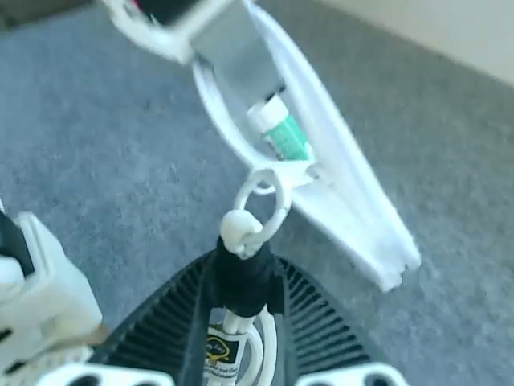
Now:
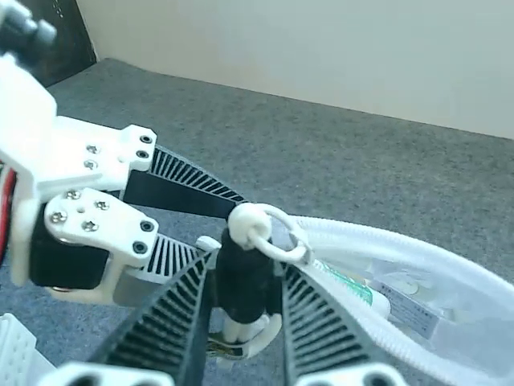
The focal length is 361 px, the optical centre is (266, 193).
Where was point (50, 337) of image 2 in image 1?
[107, 265]
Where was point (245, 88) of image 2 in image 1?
[394, 24]
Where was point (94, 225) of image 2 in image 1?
hidden
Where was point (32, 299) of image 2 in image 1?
[100, 215]
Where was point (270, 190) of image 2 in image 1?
[391, 172]
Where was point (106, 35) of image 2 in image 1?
out of view
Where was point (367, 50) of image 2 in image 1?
out of view
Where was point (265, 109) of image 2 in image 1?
[412, 60]
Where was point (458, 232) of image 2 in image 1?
out of view
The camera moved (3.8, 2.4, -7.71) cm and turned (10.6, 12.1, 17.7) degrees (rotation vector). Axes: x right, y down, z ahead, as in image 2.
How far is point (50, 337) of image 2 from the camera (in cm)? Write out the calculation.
Match in image 1: (107, 265)
Lens distortion: small
With the camera's turn undone = (107, 265) rotated by (-10.6, -12.1, -17.7) degrees = (38, 420)
Parallax in y = 420 - 337 = 83 px
Pixels from centre = 420 - 193 = 227 px
Depth = (focal length * move down - pixels from centre * move ahead) / parallax = (361 * 2.4 - 227 * (-7.71)) / 83 = (866.4 - (-1750.17)) / 83 = 2616.57 / 83 = 31.5 cm
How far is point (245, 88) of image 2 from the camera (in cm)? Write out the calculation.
Match in image 1: (394, 24)
Lens distortion: small
With the camera's turn undone = (394, 24) rotated by (-10.6, -12.1, -17.7) degrees = (267, 87)
Parallax in x = 267 - 245 = 22 px
Pixels from centre = 267 - 266 = 1 px
Depth = (focal length * move right - pixels from centre * move ahead) / parallax = (361 * 3.8 - 1 * (-7.71)) / 22 = (1371.8 - (-7.71)) / 22 = 1379.51 / 22 = 62.7 cm
